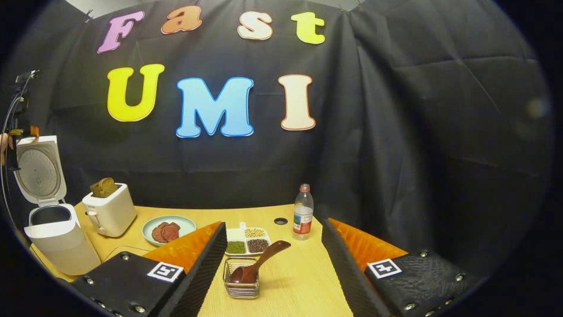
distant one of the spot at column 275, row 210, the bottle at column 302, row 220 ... the spot at column 275, row 210
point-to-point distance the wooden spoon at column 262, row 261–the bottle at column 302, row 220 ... 251 millimeters
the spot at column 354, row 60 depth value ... 861 millimeters
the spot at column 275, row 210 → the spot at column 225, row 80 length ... 703 millimeters
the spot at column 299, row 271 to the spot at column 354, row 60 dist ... 1108 millimeters
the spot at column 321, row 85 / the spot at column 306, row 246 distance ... 832 millimeters
